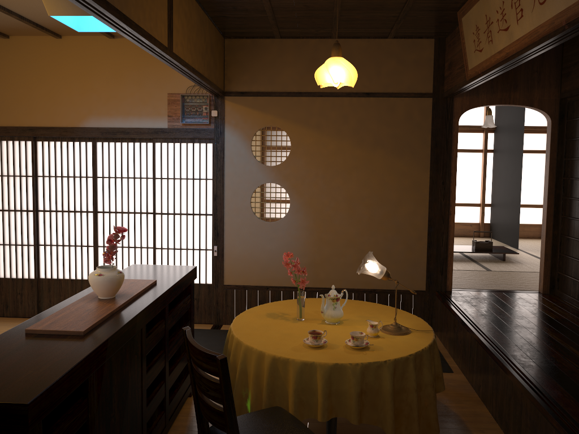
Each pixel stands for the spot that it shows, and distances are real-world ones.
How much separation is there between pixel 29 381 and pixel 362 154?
13.1 feet

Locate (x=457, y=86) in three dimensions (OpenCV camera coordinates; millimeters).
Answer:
(1532, -1060, 4565)

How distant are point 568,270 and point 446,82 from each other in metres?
2.21

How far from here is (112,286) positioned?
2.71 metres

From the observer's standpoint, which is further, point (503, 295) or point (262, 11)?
point (503, 295)

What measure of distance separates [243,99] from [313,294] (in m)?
2.18

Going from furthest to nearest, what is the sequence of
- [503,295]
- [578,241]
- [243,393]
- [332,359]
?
[503,295], [578,241], [243,393], [332,359]

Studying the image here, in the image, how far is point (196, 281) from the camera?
719 cm

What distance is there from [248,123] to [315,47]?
1040 millimetres

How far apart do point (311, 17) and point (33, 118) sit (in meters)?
3.18

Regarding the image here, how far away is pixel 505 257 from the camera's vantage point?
700cm

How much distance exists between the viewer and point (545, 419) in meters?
2.70

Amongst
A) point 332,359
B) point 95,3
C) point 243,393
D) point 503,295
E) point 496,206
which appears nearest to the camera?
point 95,3

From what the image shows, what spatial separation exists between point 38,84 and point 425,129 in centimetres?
412

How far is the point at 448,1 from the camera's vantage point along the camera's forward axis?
3965mm

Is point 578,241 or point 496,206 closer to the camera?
point 578,241

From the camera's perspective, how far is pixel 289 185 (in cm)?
527

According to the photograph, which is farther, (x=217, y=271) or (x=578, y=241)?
(x=217, y=271)

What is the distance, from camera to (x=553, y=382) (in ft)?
9.98

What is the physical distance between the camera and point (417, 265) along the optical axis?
5.25 m

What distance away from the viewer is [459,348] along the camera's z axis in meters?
4.35

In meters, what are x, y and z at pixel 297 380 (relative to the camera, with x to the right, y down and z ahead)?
(0.04, 0.95, 2.67)

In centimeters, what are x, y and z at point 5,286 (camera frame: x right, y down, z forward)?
(-314, 94, 556)
